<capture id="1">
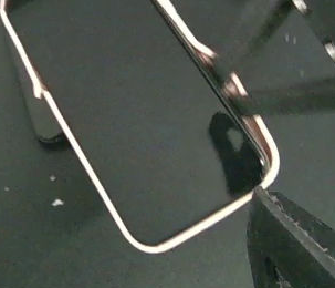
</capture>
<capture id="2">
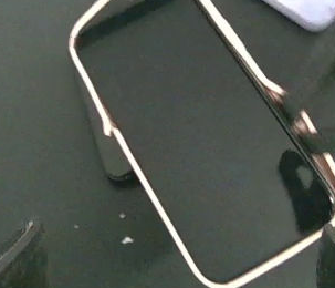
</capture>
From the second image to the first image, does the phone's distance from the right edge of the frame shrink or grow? Grow.
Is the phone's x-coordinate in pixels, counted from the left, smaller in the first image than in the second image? Yes.
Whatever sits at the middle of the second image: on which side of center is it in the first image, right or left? Left.
